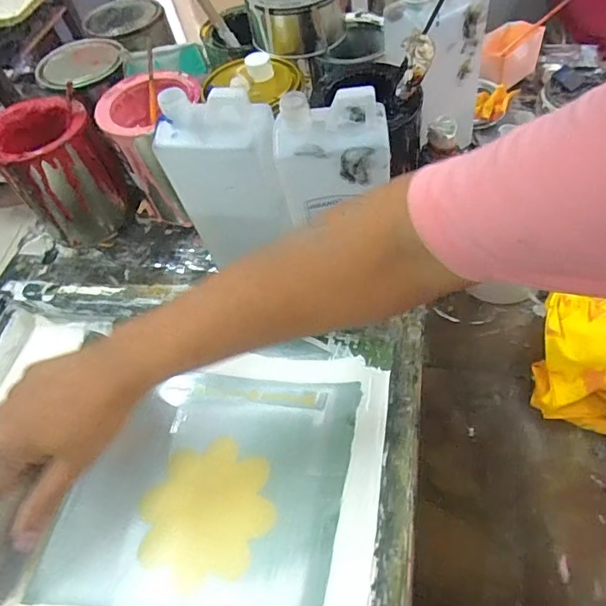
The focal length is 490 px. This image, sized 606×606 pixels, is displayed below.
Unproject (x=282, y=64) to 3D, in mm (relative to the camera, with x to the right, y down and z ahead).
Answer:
(-21, -255, 506)

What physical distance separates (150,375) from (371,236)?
181 mm

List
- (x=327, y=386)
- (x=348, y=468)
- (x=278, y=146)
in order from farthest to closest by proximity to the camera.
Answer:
1. (x=327, y=386)
2. (x=348, y=468)
3. (x=278, y=146)

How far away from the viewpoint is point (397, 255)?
31.0 centimetres

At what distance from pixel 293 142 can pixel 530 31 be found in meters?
0.51

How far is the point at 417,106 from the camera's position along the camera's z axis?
1.477ft

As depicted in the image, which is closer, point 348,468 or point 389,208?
point 389,208

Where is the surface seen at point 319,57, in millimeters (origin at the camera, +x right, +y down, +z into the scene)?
(19, -270, 516)

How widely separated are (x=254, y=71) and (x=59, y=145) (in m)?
0.22

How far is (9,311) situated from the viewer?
1.789ft

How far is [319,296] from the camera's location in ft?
1.09

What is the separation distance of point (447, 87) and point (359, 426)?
36.7 centimetres

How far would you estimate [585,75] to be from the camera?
60.3cm

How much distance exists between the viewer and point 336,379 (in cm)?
47.6

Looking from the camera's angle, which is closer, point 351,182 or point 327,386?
point 351,182

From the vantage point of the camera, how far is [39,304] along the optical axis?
55.0 centimetres

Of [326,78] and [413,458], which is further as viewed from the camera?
[326,78]

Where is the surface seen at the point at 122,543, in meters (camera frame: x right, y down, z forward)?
(-0.142, 0.190, 0.432)

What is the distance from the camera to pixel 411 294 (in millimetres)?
328

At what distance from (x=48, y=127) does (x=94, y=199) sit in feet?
0.30

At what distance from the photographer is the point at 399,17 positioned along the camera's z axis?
44.5 cm

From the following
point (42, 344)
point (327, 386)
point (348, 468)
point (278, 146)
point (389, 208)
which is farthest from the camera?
point (42, 344)

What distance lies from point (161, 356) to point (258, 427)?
14.2cm
